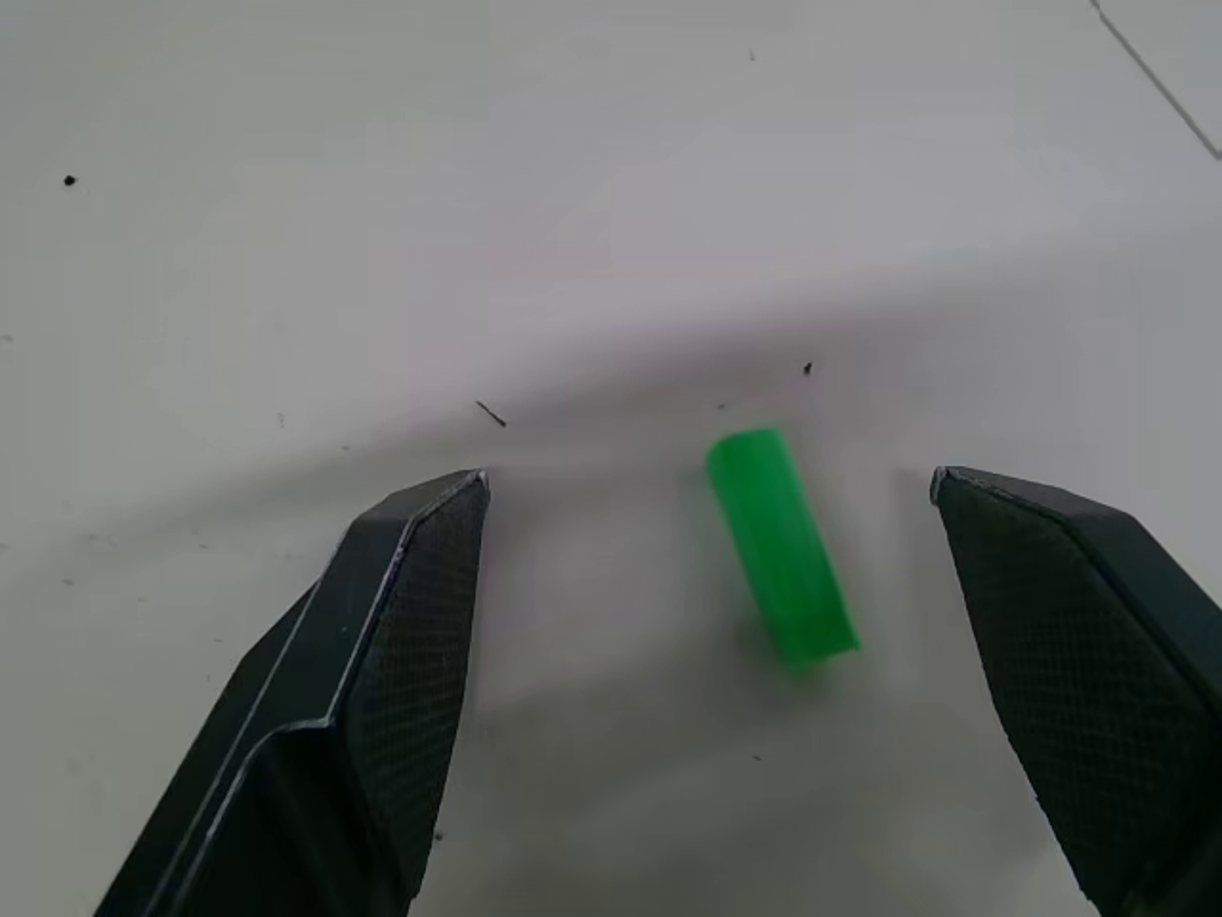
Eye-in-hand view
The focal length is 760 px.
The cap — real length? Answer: 1.4 inches
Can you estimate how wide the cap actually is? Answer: 0.5 inches
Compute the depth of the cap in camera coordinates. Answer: 4.2 inches
